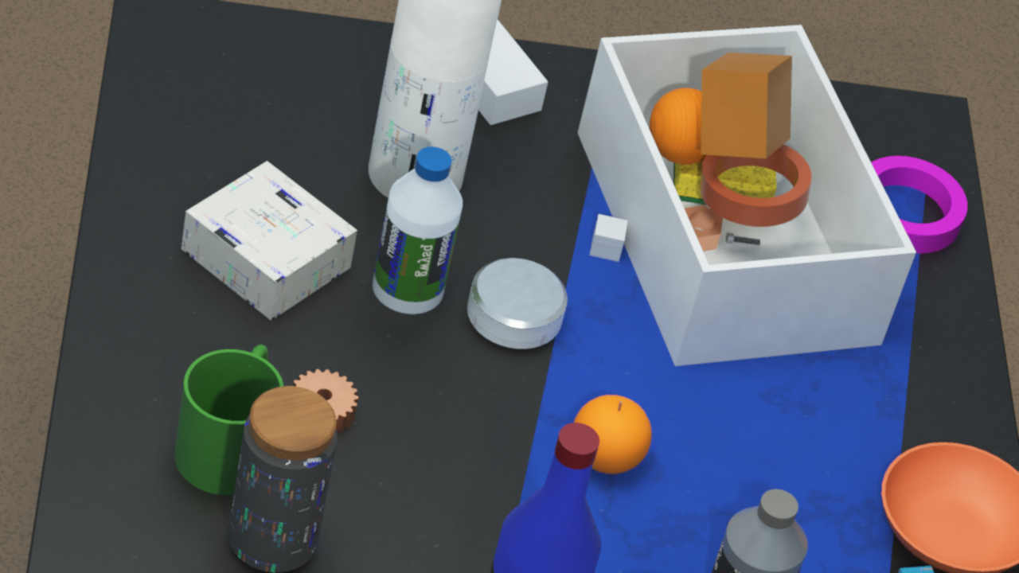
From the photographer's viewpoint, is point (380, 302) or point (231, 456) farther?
point (380, 302)

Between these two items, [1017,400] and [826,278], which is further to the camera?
[1017,400]

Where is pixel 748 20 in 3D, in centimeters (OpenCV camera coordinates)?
(32.2, -35.9, 400.5)

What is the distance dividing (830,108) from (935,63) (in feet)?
4.32

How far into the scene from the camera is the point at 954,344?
2.70m

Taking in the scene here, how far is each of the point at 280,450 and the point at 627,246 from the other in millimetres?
540

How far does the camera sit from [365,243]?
266.6cm

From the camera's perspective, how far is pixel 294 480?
7.554 feet

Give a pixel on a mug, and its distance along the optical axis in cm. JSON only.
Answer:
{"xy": [219, 415], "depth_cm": 248.2}

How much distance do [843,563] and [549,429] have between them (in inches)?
10.79

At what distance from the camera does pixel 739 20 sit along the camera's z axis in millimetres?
4001

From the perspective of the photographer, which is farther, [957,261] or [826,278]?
[957,261]

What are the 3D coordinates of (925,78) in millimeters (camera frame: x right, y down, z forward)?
(557, -279, 3981)

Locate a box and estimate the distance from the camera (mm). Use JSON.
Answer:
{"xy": [268, 239], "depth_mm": 2580}

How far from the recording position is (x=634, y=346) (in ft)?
8.63

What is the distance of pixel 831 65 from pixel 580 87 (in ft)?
3.83

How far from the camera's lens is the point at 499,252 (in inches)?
105.76

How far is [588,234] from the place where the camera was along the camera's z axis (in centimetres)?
272.2

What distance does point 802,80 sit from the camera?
9.132ft
